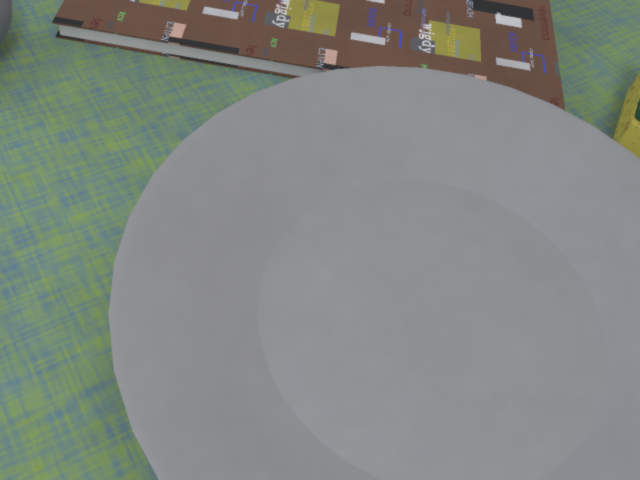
Question: Range to point column 508, row 395? (in millimetres) Number only.
Answer: 247

Question: Which is farther from the spot the photo was taken from, point column 247, row 430 or point column 419, row 180?
Answer: point column 419, row 180

Question: How far back from the lens is point column 122, row 336? (in millimetres) Number only.
Answer: 220

Question: Tell me the distance from the camera to point column 332, row 471. (in millimetres) Number only.
Answer: 222

Question: Is point column 307, row 105 further back in the scene than point column 530, row 38?
Answer: No.

Question: What distance is there between point column 332, row 471 and point column 122, row 336? (in millimetres) Number only.
Answer: 80

Question: distance point column 419, row 180 and point column 247, row 430
(in millimetres) Number only.
Answer: 136

